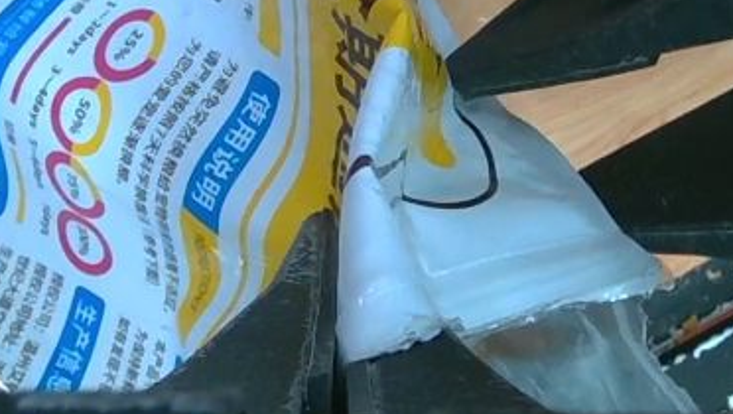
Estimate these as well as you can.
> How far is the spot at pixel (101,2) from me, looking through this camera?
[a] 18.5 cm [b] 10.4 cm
a
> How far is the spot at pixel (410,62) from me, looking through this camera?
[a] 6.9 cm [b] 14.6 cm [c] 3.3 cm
b
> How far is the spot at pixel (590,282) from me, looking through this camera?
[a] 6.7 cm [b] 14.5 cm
b
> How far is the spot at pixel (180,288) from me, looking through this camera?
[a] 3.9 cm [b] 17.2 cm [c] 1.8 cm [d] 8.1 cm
b
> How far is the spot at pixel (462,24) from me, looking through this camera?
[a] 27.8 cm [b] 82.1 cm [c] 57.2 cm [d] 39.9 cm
d
